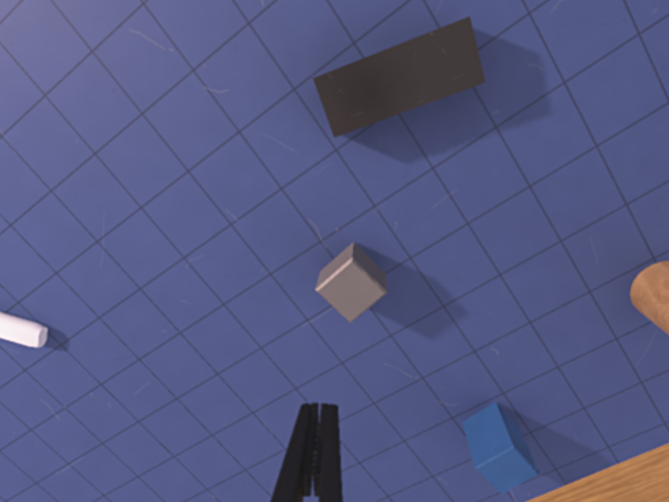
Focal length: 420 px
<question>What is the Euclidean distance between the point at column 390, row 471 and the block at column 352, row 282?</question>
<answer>17.2 centimetres</answer>
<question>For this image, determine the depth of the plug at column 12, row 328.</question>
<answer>28.8 centimetres</answer>
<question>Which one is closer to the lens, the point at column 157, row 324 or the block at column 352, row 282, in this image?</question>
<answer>the block at column 352, row 282</answer>
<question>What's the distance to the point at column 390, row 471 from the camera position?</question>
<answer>32.0 centimetres</answer>
